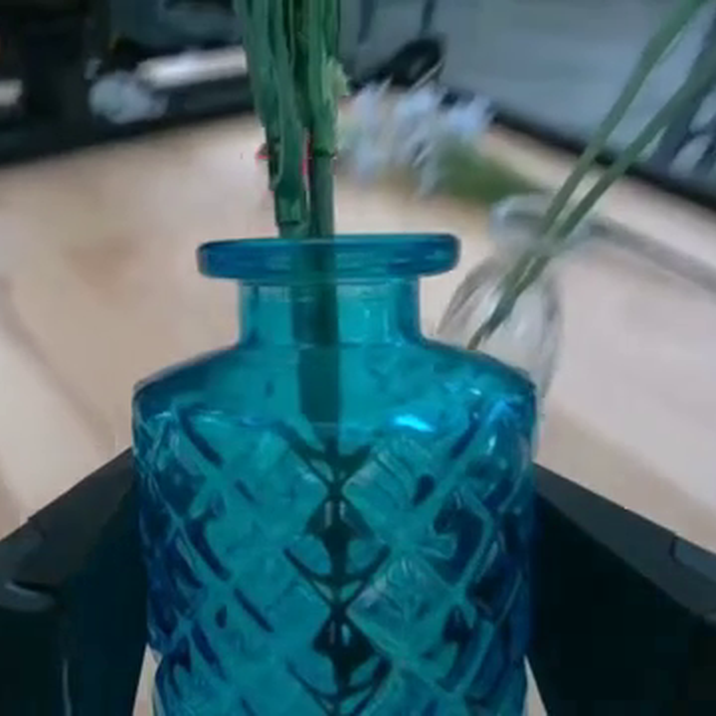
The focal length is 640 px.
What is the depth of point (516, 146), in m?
0.597
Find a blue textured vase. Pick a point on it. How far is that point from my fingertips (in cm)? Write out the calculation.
Where the fingertips would meet: at (339, 471), depth ~ 10.9 cm
Blue textured vase: at (335, 436), depth ~ 6.8 cm
Forward = object depth - fingertip depth = 6.8 - 10.9 = -4.1 cm
Right of the fingertips ~ -0.4 cm
Down from the fingertips ~ -1.1 cm
Distance = sqrt(forward**2 + right**2 + down**2) = sqrt((-4.1)**2 + (-0.4)**2 + (-1.1)**2) = 4.3 cm
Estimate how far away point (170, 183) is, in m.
0.483
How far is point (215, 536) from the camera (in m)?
0.072
